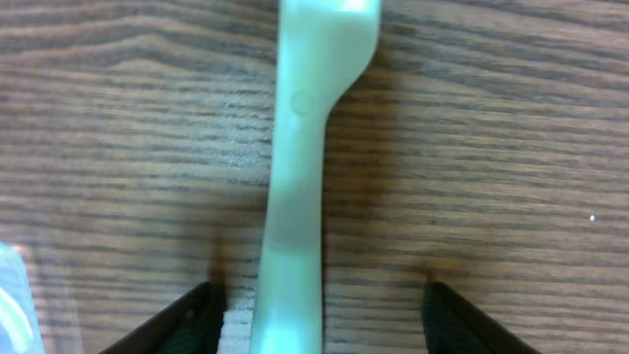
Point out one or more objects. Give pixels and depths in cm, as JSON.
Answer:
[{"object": "pale green plastic utensil", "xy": [301, 180], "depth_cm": 8.3}]

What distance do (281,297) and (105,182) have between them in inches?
2.16

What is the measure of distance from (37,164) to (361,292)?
9.2 cm

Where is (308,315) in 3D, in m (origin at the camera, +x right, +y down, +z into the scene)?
(-0.002, 0.038, 0.092)

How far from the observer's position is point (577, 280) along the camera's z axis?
0.092 meters

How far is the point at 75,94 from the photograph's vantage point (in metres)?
0.080

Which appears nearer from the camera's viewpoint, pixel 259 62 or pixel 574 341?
pixel 259 62

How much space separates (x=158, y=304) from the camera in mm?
95

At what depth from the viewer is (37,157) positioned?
0.276ft

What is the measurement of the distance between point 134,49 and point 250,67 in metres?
0.027

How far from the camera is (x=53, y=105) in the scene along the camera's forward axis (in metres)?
0.081

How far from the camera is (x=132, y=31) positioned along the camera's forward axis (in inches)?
2.99

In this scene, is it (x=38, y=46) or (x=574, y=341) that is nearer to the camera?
(x=38, y=46)

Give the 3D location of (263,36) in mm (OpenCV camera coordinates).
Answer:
(-12, -32, 76)

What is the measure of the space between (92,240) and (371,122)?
0.264 feet

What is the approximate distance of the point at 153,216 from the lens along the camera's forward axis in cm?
8.8

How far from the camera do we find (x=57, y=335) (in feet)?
0.323
